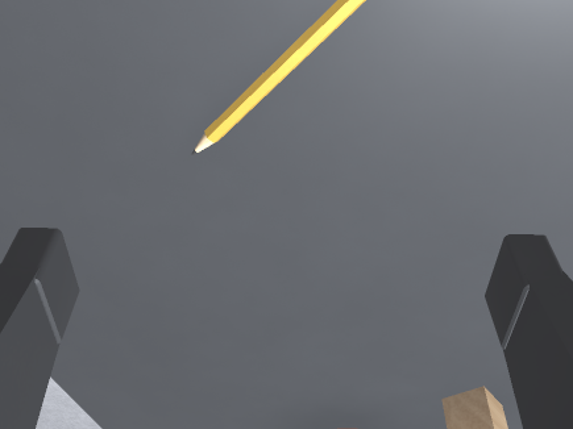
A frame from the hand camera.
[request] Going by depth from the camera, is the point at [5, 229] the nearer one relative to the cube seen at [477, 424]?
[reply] yep
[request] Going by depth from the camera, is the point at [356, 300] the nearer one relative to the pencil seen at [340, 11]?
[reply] nope
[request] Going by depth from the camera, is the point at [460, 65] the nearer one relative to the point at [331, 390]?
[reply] yep
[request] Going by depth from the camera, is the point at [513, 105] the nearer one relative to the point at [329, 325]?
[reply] yep
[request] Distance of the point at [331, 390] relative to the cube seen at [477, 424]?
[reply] The distance is about 96 mm.
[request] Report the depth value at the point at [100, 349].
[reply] About 385 mm.
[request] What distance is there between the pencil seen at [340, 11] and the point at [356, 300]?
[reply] My estimate is 179 mm.
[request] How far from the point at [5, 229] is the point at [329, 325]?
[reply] I'd say 188 mm.
